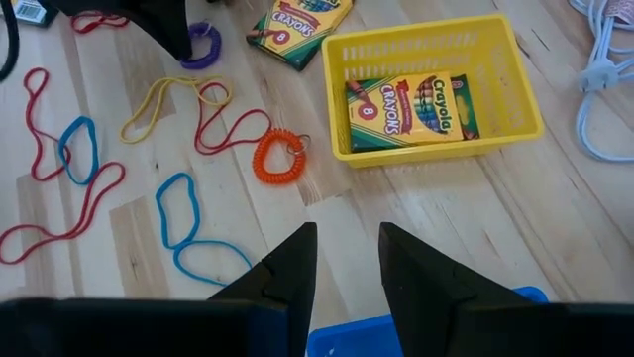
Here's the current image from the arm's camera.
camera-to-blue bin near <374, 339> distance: 249 mm
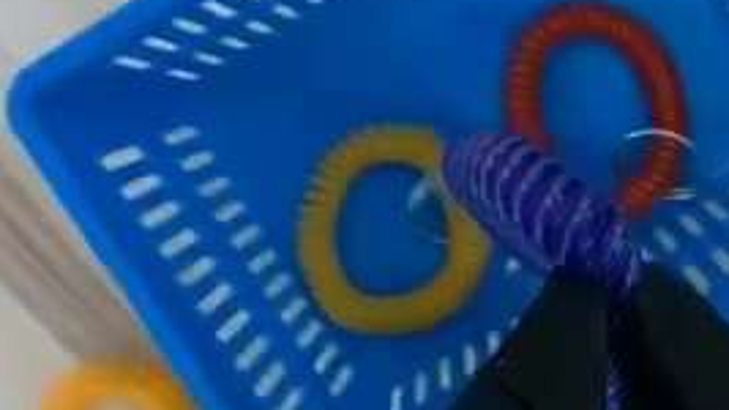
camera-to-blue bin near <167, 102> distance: 217 mm
